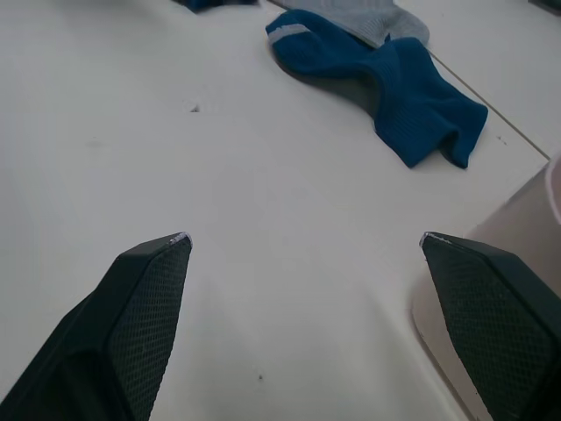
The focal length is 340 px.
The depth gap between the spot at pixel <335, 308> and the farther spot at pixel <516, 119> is 13.0 centimeters.
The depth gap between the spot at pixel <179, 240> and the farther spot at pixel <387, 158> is 14.6 centimeters.
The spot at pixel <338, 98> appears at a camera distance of 26.8 centimeters.
